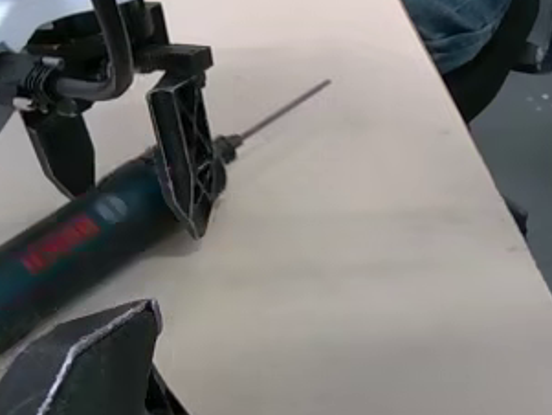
Assess if the surface at <189, 217> is at a larger distance from the camera than the surface at <398, 406>.
Answer:
yes
Assess if the surface at <483, 335> is at a larger distance from the camera than the surface at <142, 404>.
Answer:
yes
Assess if the surface at <488, 2> is at a larger distance from the camera than the surface at <334, 166>.
Answer:
yes
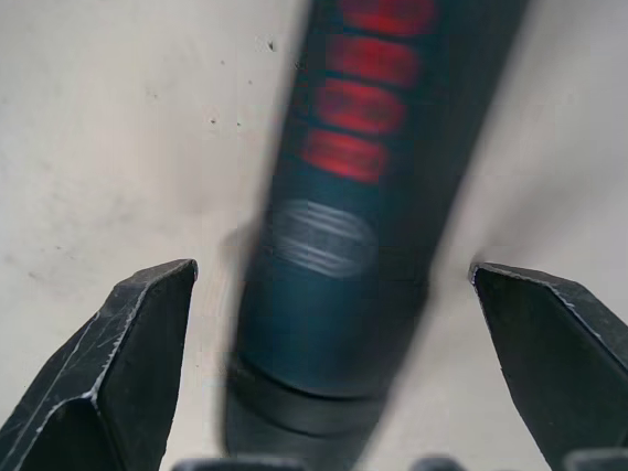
Assess if the surface at <511, 151> is at a larger distance from the camera than the surface at <435, 36>.
Answer:
yes
